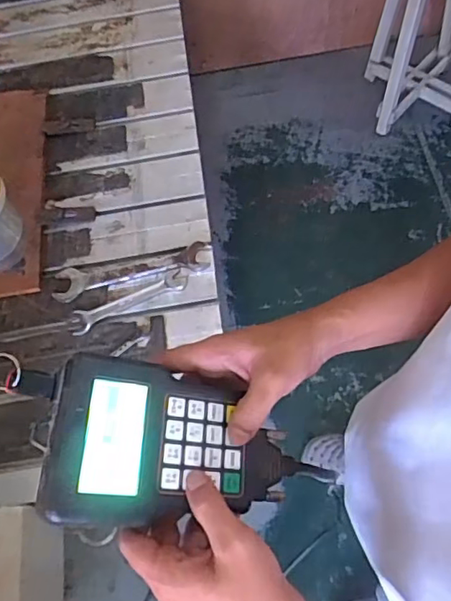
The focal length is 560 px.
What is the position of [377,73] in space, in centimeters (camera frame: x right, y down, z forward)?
(54.3, -81.2, 191.3)

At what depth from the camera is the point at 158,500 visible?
384mm

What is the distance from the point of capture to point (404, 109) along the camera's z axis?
1.838 m

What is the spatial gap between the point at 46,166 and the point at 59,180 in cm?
4.1

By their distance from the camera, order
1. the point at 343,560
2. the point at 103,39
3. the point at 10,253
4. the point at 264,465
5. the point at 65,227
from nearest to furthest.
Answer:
the point at 264,465 < the point at 10,253 < the point at 65,227 < the point at 103,39 < the point at 343,560

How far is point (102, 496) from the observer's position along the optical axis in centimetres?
36.7

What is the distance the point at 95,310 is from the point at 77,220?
0.176 m

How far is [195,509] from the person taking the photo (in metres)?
0.373

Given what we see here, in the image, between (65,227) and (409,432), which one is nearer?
(409,432)

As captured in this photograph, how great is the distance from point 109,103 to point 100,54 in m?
0.132

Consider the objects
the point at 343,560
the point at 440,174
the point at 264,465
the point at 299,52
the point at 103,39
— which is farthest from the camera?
the point at 299,52

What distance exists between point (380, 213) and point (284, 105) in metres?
0.561

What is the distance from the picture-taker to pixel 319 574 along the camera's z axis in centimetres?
134.4

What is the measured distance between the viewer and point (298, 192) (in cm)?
182.8

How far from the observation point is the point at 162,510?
1.261ft

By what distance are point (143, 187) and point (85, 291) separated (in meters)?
0.217

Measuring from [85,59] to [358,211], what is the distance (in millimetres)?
992

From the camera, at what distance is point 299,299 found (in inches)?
66.16

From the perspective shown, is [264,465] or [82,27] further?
[82,27]

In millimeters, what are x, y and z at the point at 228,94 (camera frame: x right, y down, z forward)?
(12, -754, 1977)

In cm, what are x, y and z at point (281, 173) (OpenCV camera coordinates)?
(19.3, -43.6, 186.3)

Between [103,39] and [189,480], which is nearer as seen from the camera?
[189,480]

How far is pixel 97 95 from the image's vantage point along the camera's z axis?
1080 millimetres
